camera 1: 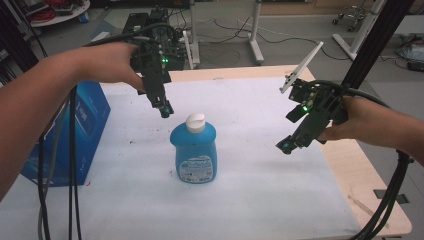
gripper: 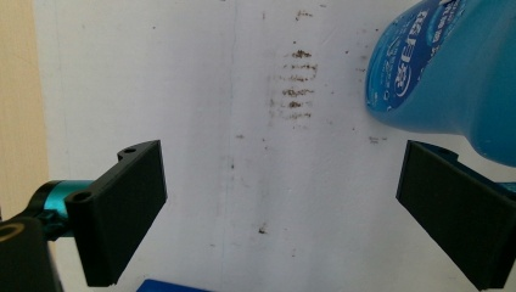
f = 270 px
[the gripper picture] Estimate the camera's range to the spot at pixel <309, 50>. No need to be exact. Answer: 24cm
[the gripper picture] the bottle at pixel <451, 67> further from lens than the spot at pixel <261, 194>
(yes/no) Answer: no
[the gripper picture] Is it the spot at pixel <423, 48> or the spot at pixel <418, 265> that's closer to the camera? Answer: the spot at pixel <423, 48>
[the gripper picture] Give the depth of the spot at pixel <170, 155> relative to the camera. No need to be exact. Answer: 27cm
